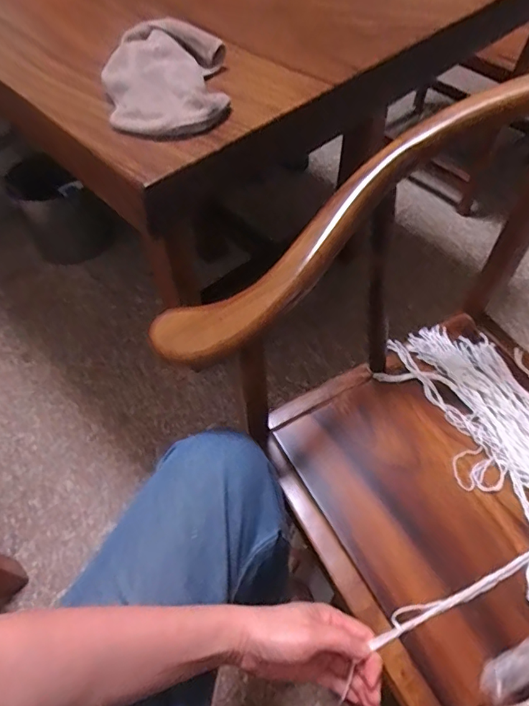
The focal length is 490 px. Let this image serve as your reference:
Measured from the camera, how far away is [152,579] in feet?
1.45

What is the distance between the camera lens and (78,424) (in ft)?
4.21

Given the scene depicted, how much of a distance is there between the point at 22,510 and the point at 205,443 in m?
0.79

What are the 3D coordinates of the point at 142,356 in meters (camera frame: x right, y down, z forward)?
(-0.339, 0.010, 1.374)

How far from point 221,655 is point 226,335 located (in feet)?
0.90

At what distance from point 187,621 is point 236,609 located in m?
0.05

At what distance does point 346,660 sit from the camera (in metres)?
0.44

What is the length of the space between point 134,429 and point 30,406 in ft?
0.92

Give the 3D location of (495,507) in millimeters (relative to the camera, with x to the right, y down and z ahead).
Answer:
(280, 187, 597)

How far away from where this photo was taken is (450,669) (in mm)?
501

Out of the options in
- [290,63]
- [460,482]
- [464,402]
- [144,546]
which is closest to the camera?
[144,546]

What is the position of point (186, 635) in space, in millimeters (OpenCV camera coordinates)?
(-64, 231, 402)

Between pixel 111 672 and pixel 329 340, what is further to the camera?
pixel 329 340

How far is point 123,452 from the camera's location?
121.1 centimetres

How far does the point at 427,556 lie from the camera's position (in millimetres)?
575

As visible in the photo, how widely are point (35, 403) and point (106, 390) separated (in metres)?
0.18

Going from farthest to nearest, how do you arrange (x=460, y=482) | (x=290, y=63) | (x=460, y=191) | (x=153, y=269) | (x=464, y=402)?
1. (x=460, y=191)
2. (x=153, y=269)
3. (x=464, y=402)
4. (x=460, y=482)
5. (x=290, y=63)

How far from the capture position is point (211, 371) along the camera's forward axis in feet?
3.96

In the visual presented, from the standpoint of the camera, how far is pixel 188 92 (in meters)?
0.47

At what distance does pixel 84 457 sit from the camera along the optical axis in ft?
3.83

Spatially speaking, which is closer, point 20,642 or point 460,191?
point 20,642

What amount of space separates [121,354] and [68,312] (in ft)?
0.92

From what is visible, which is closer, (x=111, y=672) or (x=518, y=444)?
(x=111, y=672)
